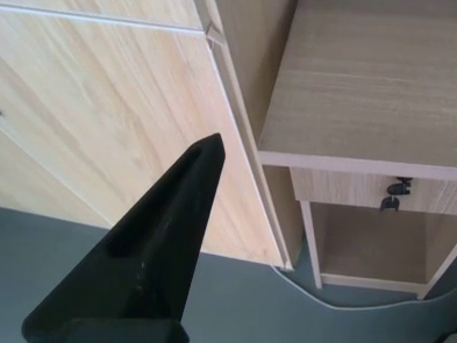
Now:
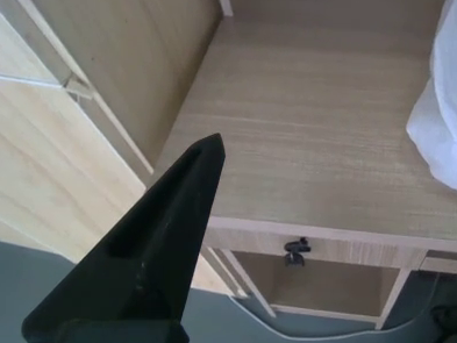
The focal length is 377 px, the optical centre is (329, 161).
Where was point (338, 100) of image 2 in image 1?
[425, 58]
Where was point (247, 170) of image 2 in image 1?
[352, 118]
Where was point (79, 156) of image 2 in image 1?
[187, 110]
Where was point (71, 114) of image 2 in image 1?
[199, 63]
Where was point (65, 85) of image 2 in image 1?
[207, 32]
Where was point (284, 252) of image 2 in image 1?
[381, 198]
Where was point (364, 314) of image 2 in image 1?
[410, 282]
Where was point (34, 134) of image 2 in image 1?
[150, 87]
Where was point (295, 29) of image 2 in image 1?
out of view
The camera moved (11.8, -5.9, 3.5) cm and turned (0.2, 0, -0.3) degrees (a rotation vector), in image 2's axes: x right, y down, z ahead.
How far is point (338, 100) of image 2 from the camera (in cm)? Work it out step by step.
In image 1: (425, 58)
Lens distortion: small
Without the rotation = (425, 58) rotated by (-0.2, 0, 0.3) degrees = (425, 60)
Disparity in x = 425 − 338 = 87 px
Pixels from centre = 425 − 329 = 96 px
Depth = (focal length × move right − pixels from centre × move ahead) / disparity = (377 × 11.8 − 96 × 3.5) / 87 = (4448.6 − 336) / 87 = 4112.6 / 87 = 47.3 cm
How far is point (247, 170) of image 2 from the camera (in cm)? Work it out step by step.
In image 1: (352, 118)
Lens distortion: small
Without the rotation = (352, 118) rotated by (-0.2, 0, 0.3) degrees = (352, 119)
Disparity in x = 352 − 247 = 105 px
Pixels from centre = 352 − 329 = 23 px
Depth = (focal length × move right − pixels from centre × move ahead) / disparity = (377 × 11.8 − 23 × 3.5) / 105 = (4448.6 − 80.5) / 105 = 4368.1 / 105 = 41.6 cm
